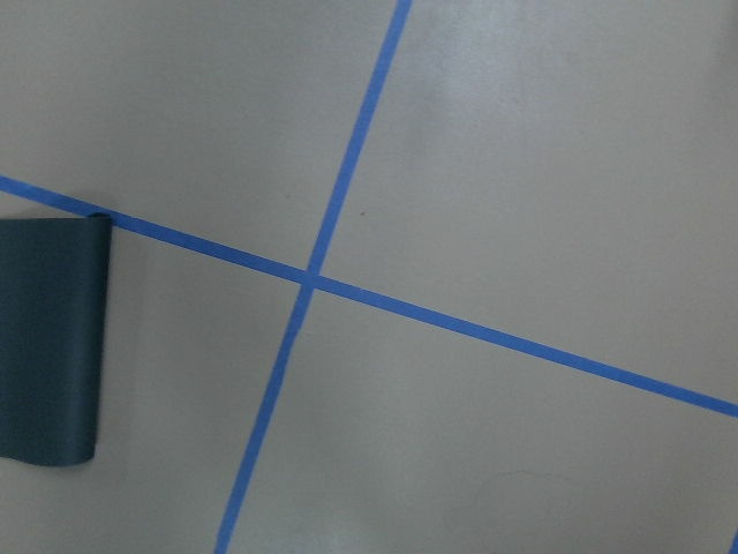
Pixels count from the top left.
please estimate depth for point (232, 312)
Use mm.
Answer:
About 380 millimetres.
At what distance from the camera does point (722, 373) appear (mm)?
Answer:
It's about 424 millimetres away.
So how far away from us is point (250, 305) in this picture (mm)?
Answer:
It's about 381 millimetres away.
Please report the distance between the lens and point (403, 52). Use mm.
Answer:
That's 376 millimetres.
